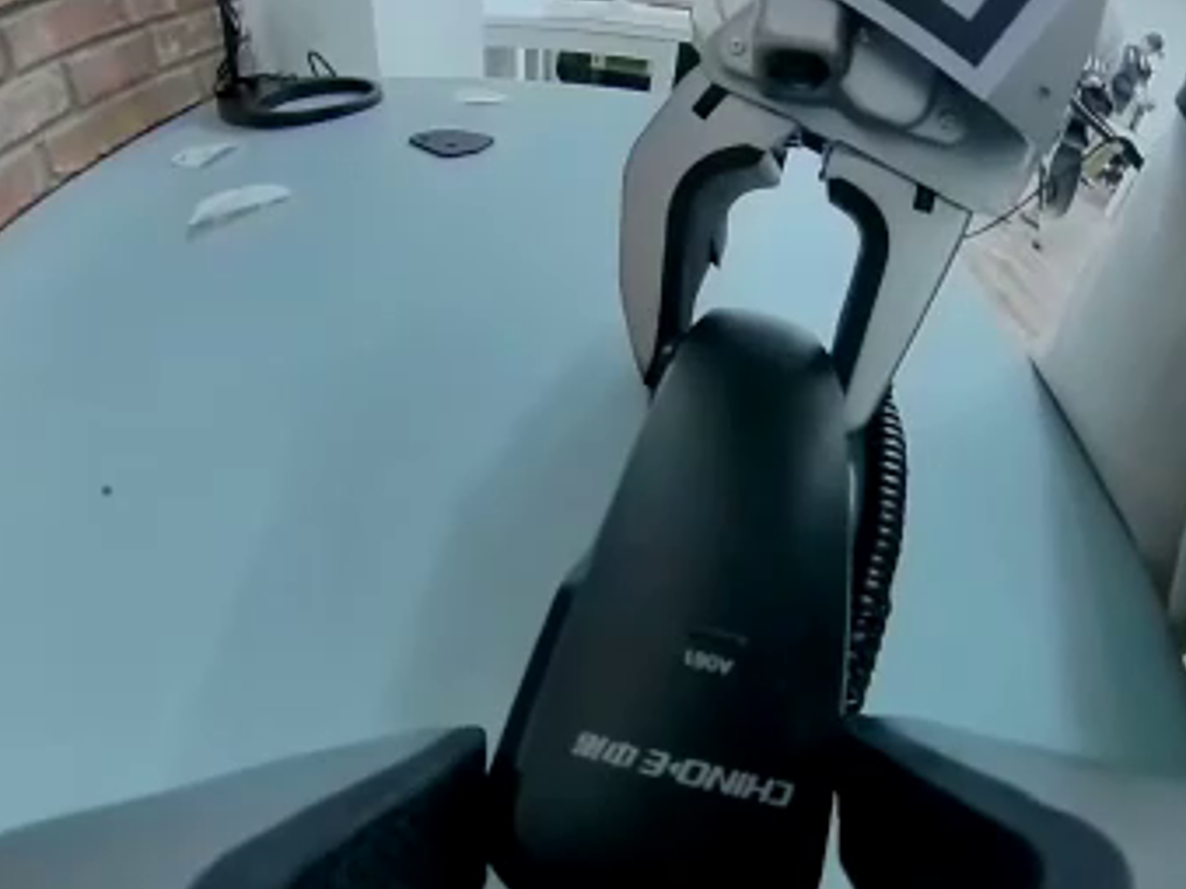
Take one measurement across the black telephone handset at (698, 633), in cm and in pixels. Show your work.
Physical span ~ 6.0 cm
Edges: (551, 612), (845, 654)
Apparent span = sqrt((845 - 551)**2 + (654 - 612)**2) = 297 px
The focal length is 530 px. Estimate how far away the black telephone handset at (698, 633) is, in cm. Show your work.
Distance from the camera = focal length * physical span / apparent span = 530 * 6.0 / 297 = 10.7 cm
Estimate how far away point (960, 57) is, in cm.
10.4
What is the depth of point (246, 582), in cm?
13.4
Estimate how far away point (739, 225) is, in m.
0.324
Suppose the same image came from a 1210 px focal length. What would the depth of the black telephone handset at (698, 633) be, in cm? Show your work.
Distance from the camera = focal length * physical span / apparent span = 1210 * 6.0 / 297 = 24.4 cm
